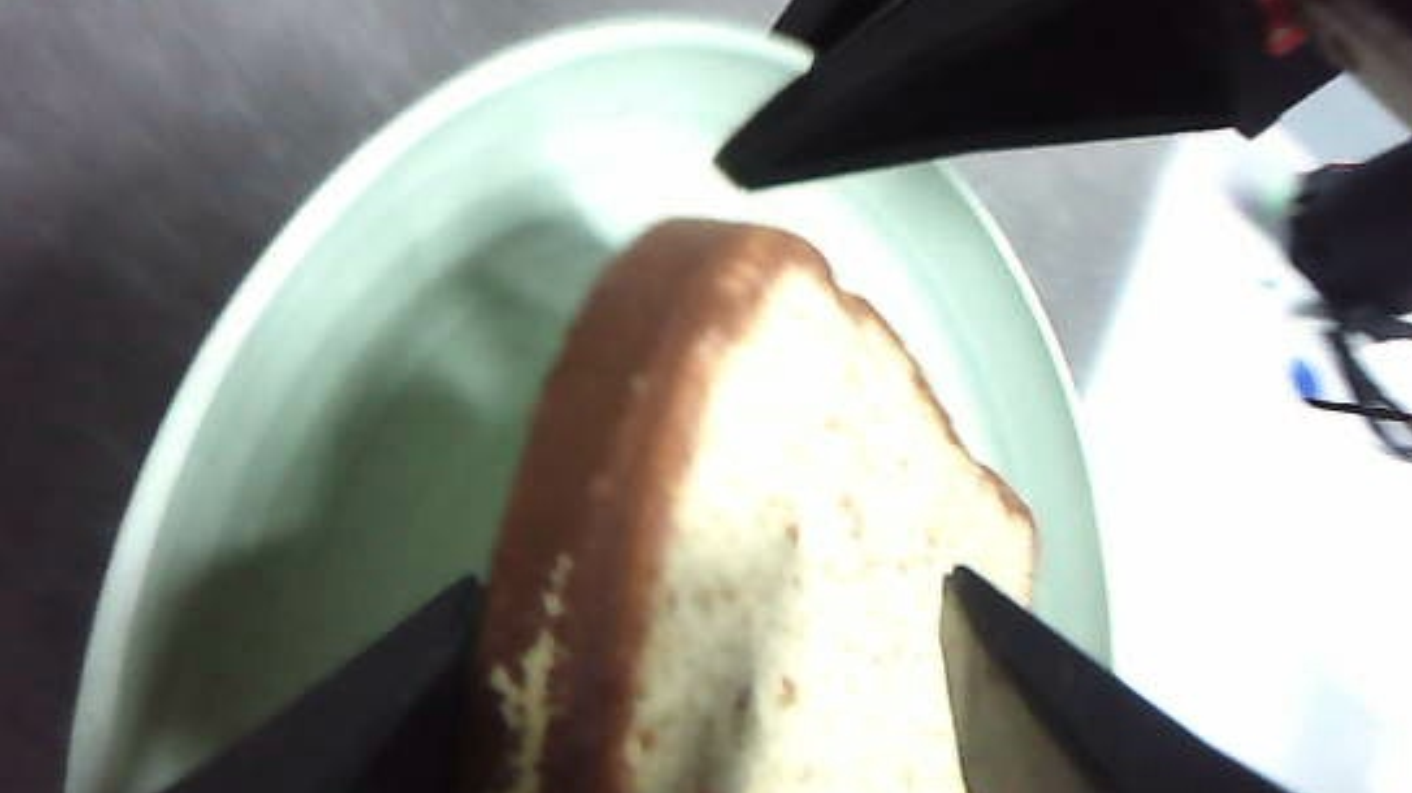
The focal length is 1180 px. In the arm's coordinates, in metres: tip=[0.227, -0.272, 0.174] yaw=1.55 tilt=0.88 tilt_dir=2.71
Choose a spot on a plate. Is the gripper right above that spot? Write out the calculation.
Plate: pixel (326, 474)
Where the gripper would land: (728, 604)
Error right in the picture ≈ -0.038 m
Error up in the picture ≈ 0.018 m
Picture right, in the arm's axes = (cos(yaw), sin(yaw)) = (cos(1.55), sin(1.55)) = (0.021, 1.000)
Picture up, in the arm's axes = (-sin(yaw), cos(yaw)) = (-1.000, 0.021)
Move = error right · picture right + error up · picture up = -0.038 · (0.021, 1.000) + 0.018 · (-1.000, 0.021) = (-0.019, -0.038) m
New position = tip + move = (0.227, -0.272) + (-0.019, -0.038) = (0.208, -0.310) m
Distance to move = √((-0.019)² + (-0.038)²) = 0.042 m
Lined up (within 0.02 m)? 0.042 ≥ 0.02, so no
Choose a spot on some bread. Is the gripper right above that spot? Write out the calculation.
Bread: pixel (708, 747)
Where the gripper would land: (728, 604)
Error right in the picture ≈ -0.007 m
Error up in the picture ≈ -0.015 m
Picture right, in the arm's axes = (cos(yaw), sin(yaw)) = (cos(1.55), sin(1.55)) = (0.021, 1.000)
Picture up, in the arm's axes = (-sin(yaw), cos(yaw)) = (-1.000, 0.021)
Move = error right · picture right + error up · picture up = -0.007 · (0.021, 1.000) + (-0.015) · (-1.000, 0.021) = (0.015, -0.007) m
New position = tip + move = (0.227, -0.272) + (0.015, -0.007) = (0.242, -0.279) m
Distance to move = √(0.015² + (-0.007)²) = 0.017 m
Lined up (within 0.02 m)? 0.017 < 0.02, so yes
